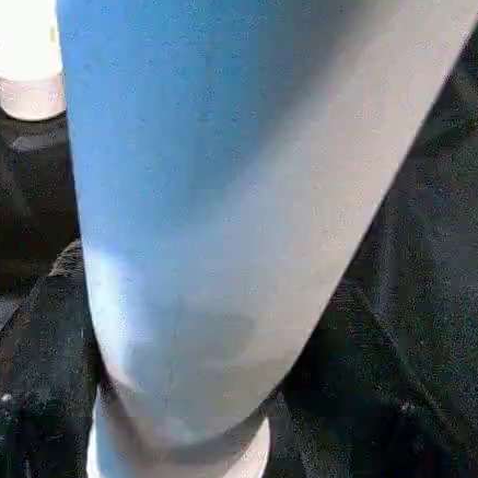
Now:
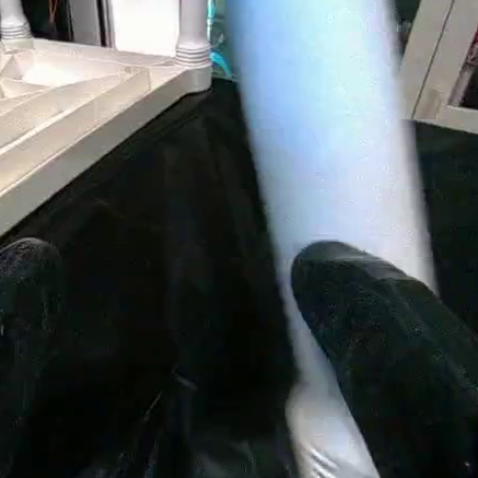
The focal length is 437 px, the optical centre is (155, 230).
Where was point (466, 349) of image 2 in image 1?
on the gripper
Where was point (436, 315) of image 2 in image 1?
on the gripper
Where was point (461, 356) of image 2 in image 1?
on the gripper
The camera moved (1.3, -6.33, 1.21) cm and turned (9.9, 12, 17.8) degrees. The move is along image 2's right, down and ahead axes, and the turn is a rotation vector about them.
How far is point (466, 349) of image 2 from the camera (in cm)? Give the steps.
In image 1: it moves with the camera, so can't triangulate
Depth ≈ 6.5 cm
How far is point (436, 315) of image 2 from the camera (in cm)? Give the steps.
In image 1: it moves with the camera, so can't triangulate
Depth ≈ 7.2 cm
